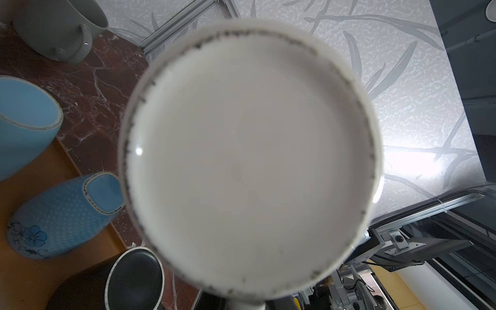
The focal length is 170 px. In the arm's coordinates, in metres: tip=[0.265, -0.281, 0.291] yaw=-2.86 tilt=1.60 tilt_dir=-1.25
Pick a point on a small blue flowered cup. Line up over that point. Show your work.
Small blue flowered cup: pixel (68, 213)
Going straight down, the gripper lands: below the image
Gap right in the image ≈ -0.056 m
Gap up in the image ≈ 0.088 m
Image right, in the arm's axes = (cos(yaw), sin(yaw)) = (cos(-2.86), sin(-2.86)) = (-0.961, -0.278)
Image up, in the arm's axes = (-sin(yaw), cos(yaw)) = (0.278, -0.961)
Move = gap right · image right + gap up · image up = -0.056 · (-0.961, -0.278) + 0.088 · (0.278, -0.961) = (0.078, -0.069) m
Goal = tip + move = (0.265, -0.281) + (0.078, -0.069) = (0.343, -0.350) m
Distance to move = √(0.078² + (-0.069)²) = 0.104 m
Lined up before the move (within 0.02 m)? 0.104 ≥ 0.02, so no
